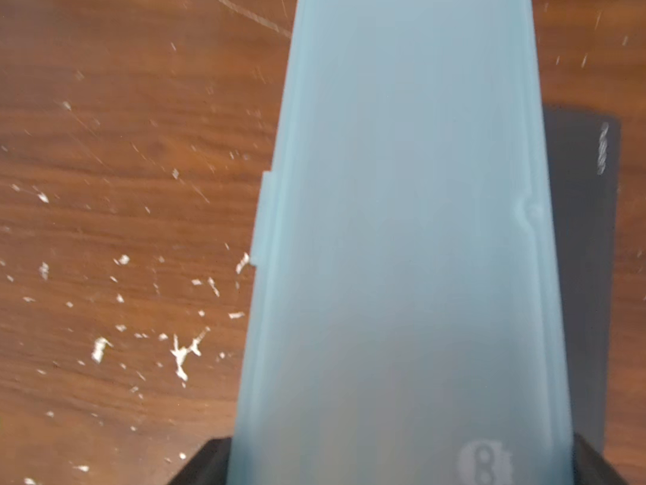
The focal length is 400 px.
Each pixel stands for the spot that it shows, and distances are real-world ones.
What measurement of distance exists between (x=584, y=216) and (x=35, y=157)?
0.394 meters

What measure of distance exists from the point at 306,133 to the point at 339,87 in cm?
1.7

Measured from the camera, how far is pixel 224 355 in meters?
0.270

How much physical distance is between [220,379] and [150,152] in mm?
165

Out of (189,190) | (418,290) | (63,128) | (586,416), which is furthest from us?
(63,128)

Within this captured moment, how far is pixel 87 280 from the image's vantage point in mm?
304

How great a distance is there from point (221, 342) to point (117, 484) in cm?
10.0

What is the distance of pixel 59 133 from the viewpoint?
337mm

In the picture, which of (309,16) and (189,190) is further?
(189,190)

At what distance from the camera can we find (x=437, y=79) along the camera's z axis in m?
0.119

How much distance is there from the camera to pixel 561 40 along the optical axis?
264 mm

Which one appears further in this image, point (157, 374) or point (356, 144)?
point (157, 374)

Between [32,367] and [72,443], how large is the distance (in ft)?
0.189

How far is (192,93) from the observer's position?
1.046 ft

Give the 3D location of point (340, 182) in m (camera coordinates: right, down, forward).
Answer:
(0.006, -0.016, 0.116)

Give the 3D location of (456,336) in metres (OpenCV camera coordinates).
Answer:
(0.035, 0.022, 0.100)

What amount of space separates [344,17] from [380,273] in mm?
80

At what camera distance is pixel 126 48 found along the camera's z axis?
34.2 cm

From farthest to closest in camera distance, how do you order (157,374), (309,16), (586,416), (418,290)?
(157,374) > (586,416) > (309,16) > (418,290)

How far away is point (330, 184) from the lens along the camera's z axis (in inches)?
4.59

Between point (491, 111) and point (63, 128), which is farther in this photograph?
point (63, 128)

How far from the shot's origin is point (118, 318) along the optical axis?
0.958 ft

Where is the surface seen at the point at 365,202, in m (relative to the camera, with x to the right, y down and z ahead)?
(0.013, -0.011, 0.113)
